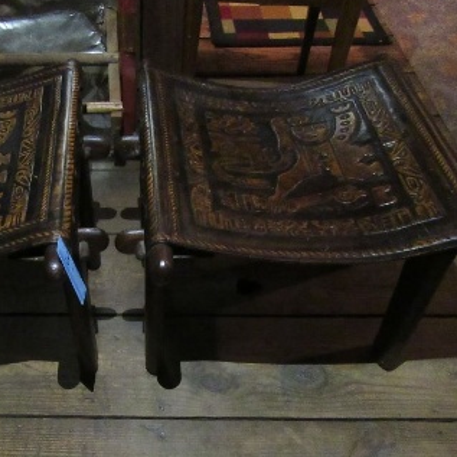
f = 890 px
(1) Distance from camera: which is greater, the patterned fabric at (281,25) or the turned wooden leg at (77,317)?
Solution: the patterned fabric
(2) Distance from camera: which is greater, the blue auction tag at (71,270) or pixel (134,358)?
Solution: pixel (134,358)
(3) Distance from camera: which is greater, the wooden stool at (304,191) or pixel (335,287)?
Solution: pixel (335,287)
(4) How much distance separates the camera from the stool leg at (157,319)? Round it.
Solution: about 118 centimetres
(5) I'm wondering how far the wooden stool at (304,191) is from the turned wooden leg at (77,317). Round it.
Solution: about 34 centimetres
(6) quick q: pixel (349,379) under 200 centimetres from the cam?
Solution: yes
